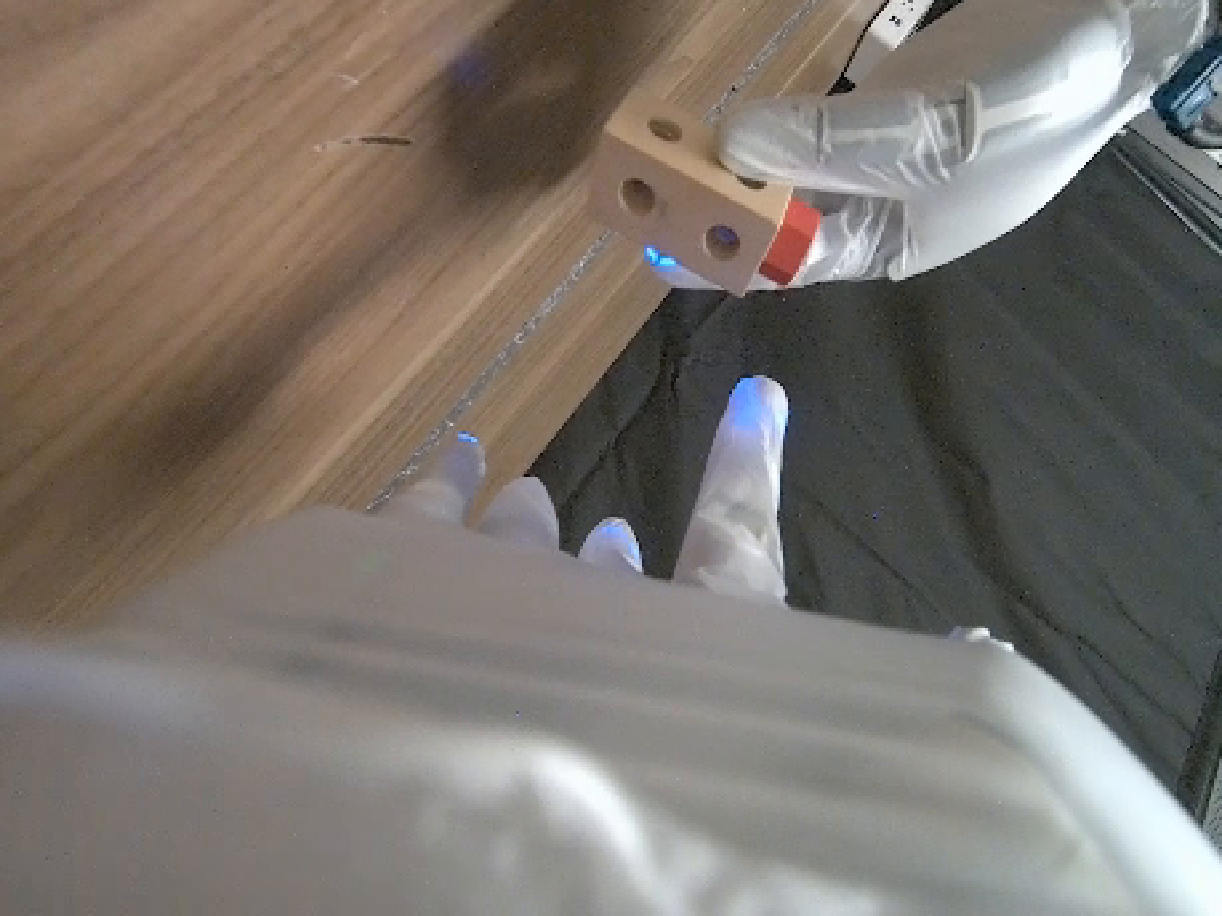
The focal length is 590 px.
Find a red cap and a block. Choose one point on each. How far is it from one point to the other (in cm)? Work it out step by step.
Red cap: pixel (784, 232), depth ≈ 19.1 cm
Block: pixel (690, 198), depth ≈ 18.3 cm
Offset in the image plane ≈ 3.1 cm
Depth offset = 19.1 - 18.3 = 0.8 cm
Distance = √(offset in the image plane² + depth offset²) = √(3.1² + 0.8²) = 3.2 cm
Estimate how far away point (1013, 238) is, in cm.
81.6
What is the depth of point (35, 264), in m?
0.124
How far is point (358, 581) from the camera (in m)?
0.069
